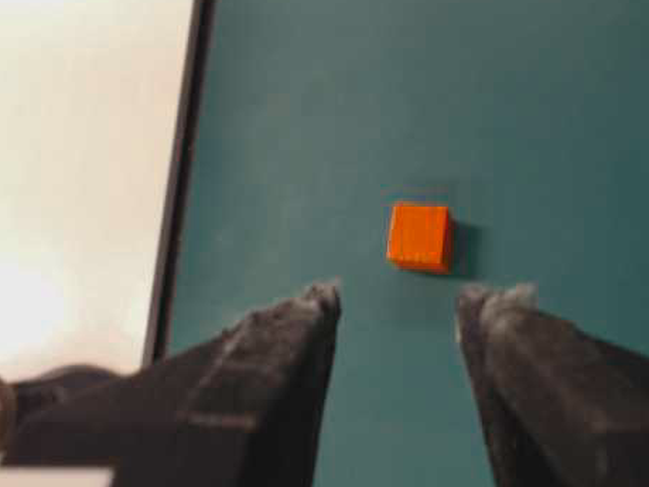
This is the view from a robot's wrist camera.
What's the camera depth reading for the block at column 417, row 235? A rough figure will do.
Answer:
16 inches
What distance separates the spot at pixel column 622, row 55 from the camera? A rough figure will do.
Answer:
16 inches
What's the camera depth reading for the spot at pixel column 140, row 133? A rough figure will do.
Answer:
18 inches
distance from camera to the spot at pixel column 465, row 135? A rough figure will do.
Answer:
17 inches
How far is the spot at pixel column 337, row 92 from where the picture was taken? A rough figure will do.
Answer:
17 inches
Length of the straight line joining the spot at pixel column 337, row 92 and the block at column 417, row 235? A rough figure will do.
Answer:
3 inches
